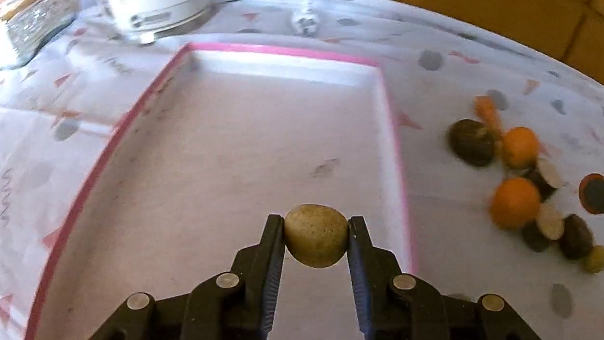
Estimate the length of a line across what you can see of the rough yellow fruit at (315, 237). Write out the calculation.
Real size: about 2.4 cm
Edge pixels: (314, 267), (317, 204)
Size in the image = sqrt((317 - 314)^2 + (267 - 204)^2) = 63 px
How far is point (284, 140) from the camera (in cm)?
22.0
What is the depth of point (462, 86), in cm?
32.1
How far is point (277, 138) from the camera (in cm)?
22.2
